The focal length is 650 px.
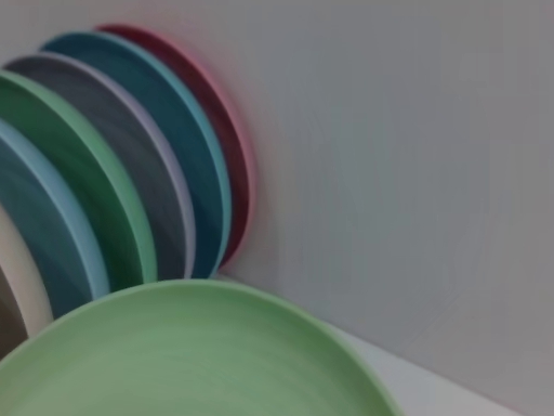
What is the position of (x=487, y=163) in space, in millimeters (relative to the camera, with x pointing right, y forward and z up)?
(117, 367, 25)

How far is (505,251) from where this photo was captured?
0.384 meters

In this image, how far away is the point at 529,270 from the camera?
0.382 meters

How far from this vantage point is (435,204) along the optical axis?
39.3 cm

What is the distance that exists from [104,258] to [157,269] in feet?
0.146

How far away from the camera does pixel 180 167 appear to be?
376 mm

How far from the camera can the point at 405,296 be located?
0.435 metres

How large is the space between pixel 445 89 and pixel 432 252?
0.104 m

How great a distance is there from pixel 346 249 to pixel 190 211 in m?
0.118

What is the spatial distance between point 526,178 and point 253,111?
17.1 cm

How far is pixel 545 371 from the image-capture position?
0.406m

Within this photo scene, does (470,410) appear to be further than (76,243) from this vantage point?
Yes

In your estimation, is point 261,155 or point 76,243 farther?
point 261,155

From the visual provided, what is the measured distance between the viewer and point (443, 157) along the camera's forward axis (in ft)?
1.240

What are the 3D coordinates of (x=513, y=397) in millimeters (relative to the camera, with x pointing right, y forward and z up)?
(152, 430, -122)

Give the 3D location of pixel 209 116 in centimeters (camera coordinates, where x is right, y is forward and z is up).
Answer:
(-4.1, 39.8, 5.6)

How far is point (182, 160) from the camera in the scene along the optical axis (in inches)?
15.22

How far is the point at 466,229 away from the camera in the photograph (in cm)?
39.0

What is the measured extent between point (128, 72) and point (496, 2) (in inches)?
8.12

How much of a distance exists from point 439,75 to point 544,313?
0.501 ft
